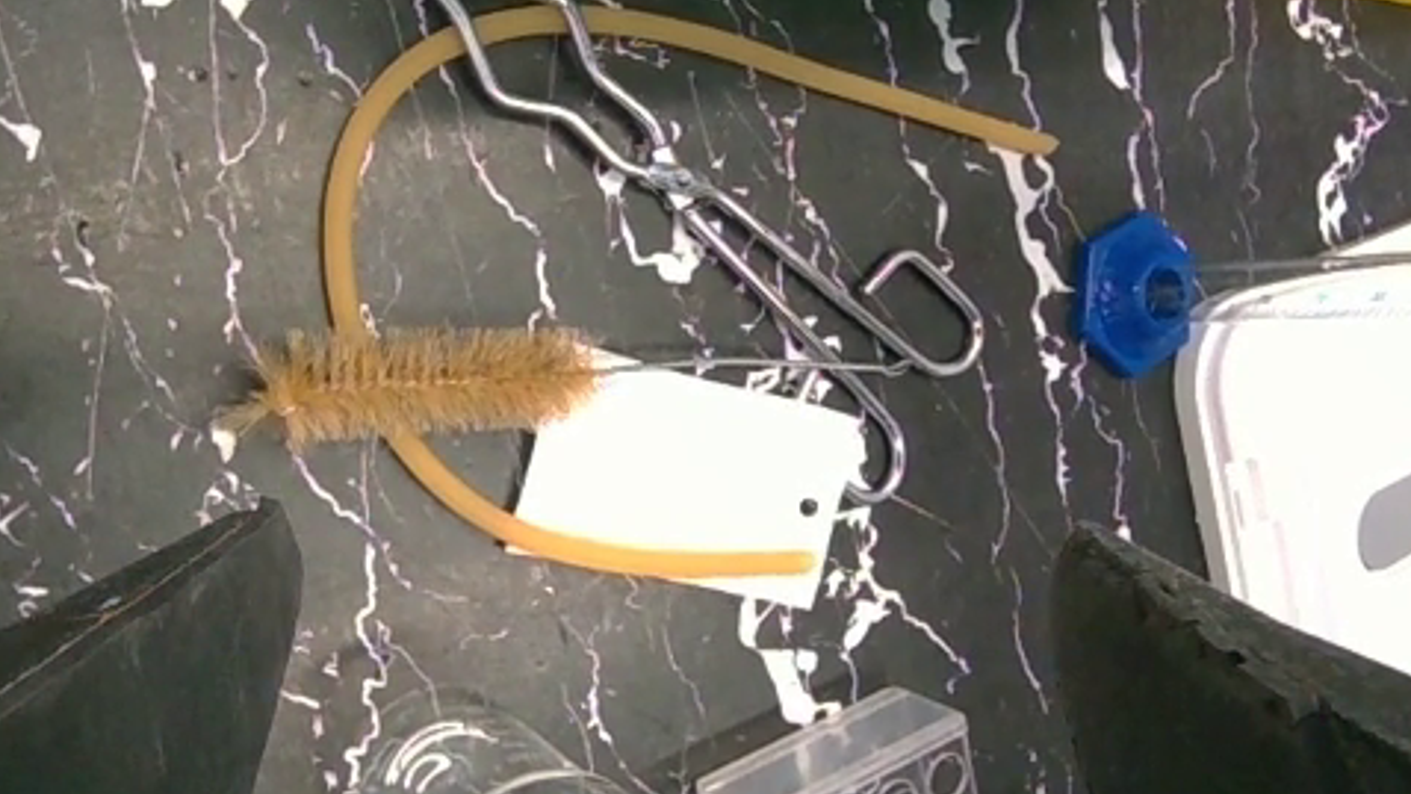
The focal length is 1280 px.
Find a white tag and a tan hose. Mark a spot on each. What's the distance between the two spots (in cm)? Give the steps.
White tag: pixel (692, 461), depth ≈ 36.4 cm
Tan hose: pixel (509, 25), depth ≈ 33.5 cm
Gap in the image plane ≈ 12.6 cm
Depth gap = 36.4 − 33.5 = 2.9 cm
Total distance = √(gap in the image plane² + depth gap²) = √(12.6² + 2.9²) = 12.9 cm
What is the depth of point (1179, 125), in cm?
45.5
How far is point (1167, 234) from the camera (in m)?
0.45
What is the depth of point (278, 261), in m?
0.32
